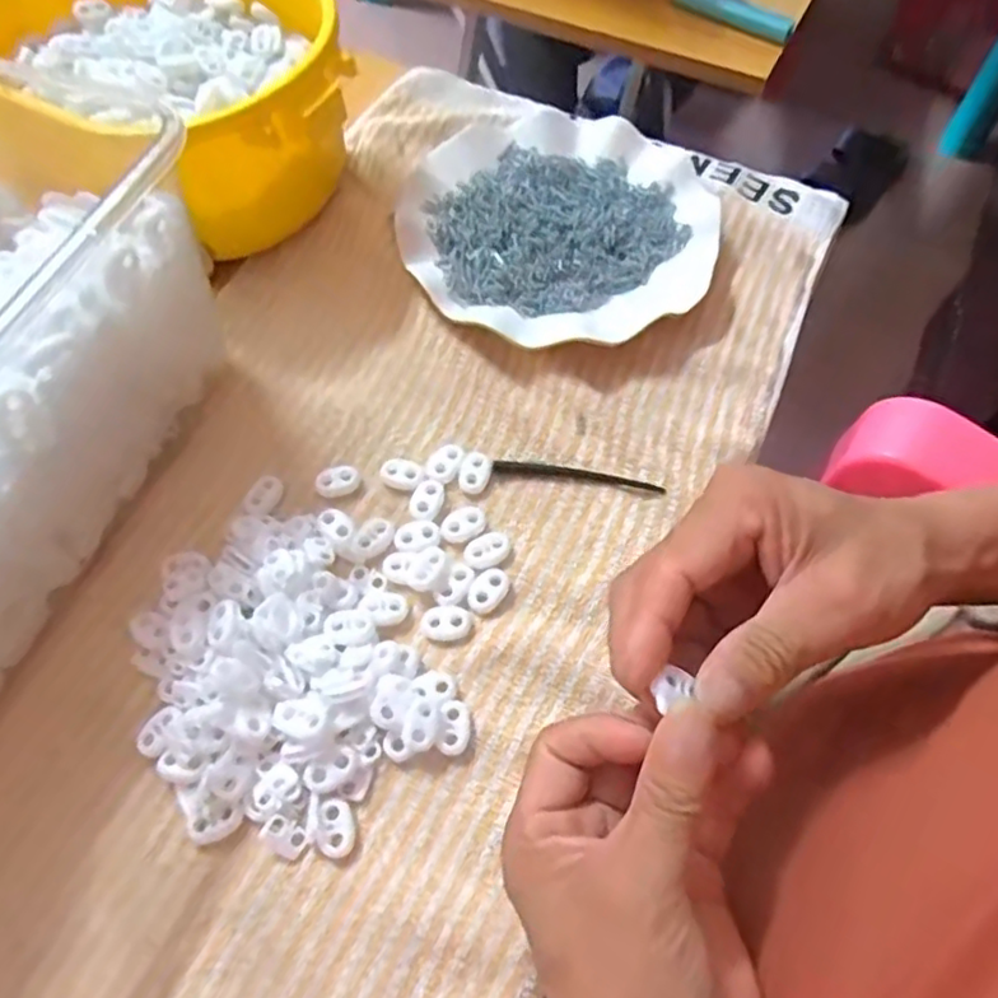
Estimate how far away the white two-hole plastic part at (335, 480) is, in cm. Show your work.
Edge pixels: (314, 481), (362, 481)
Actual size ≈ 2.4 cm
Apparent size = 362 − 314 = 48 px
Focal length ≈ 740 px
Distance = focal length × actual size ÷ apparent size = 740 × 2.4 ÷ 48 = 37.0 cm
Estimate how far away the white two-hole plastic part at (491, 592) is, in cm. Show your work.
Edge pixels: (503, 570), (473, 612)
Actual size ≈ 2.4 cm
Apparent size = √((503 − 473)² + (612 − 570)²) = 52 px
Distance = focal length × actual size ÷ apparent size = 740 × 2.4 ÷ 52 = 34.2 cm
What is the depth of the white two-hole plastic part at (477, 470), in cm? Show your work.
Edge pixels: (473, 450), (473, 496)
Actual size ≈ 2.3 cm
Apparent size = 496 − 450 = 46 px
Distance = focal length × actual size ÷ apparent size = 740 × 2.3 ÷ 46 = 37.0 cm
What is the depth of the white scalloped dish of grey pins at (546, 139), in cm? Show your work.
Edge pixels: (394, 227), (719, 227)
Actual size ≈ 19.3 cm
Apparent size = 719 − 394 = 325 px
Distance = focal length × actual size ÷ apparent size = 740 × 19.3 ÷ 325 = 43.9 cm
